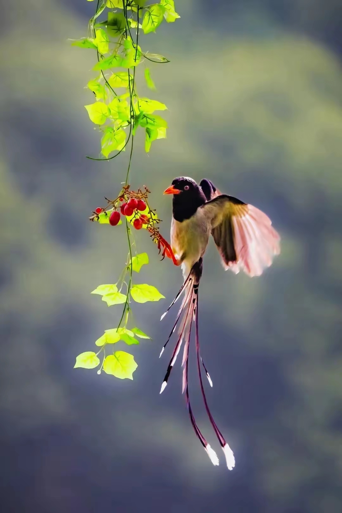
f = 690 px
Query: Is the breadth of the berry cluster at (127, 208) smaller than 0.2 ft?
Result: no
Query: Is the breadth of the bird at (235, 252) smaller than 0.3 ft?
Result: no
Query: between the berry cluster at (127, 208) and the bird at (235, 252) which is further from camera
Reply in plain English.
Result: the bird
